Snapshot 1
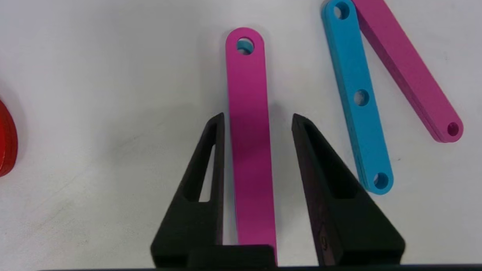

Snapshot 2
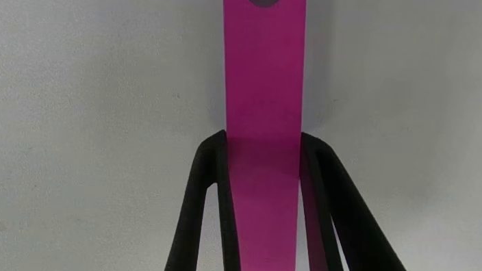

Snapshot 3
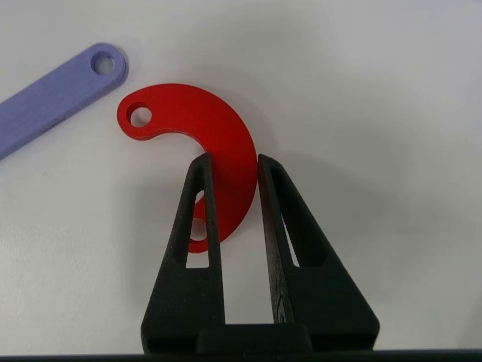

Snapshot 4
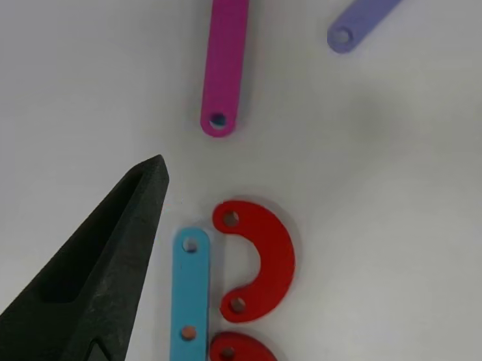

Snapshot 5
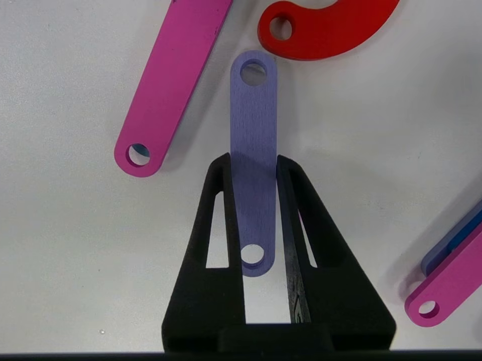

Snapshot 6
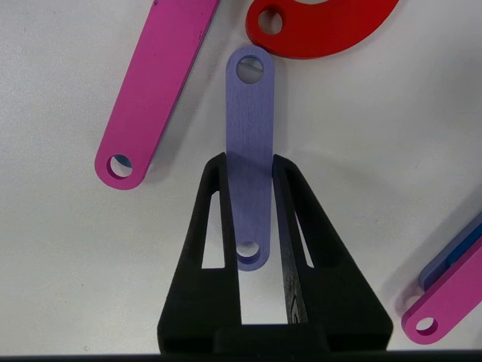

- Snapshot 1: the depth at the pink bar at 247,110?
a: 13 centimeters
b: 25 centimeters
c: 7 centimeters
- a
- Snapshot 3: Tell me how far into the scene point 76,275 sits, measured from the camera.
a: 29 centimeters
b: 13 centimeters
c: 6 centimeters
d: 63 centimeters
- b
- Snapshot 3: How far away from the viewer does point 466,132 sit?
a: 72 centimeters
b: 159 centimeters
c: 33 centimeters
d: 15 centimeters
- d
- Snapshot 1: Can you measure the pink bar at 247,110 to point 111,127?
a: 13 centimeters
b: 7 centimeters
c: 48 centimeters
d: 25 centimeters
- b
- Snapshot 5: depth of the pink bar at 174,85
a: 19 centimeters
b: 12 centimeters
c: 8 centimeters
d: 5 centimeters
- b
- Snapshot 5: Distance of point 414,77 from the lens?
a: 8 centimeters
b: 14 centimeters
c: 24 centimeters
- b
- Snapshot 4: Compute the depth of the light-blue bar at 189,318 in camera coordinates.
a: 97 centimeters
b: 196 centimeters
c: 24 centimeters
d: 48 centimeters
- c
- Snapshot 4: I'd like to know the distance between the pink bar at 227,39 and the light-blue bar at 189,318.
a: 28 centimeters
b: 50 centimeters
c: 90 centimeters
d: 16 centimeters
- d
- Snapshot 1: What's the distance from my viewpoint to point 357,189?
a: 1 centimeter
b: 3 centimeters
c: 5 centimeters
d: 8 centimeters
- d
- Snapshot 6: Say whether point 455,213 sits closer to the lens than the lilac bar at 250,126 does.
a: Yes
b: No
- b
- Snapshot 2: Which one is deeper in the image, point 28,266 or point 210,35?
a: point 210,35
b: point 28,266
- b
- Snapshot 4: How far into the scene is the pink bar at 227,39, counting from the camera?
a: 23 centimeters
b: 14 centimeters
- a
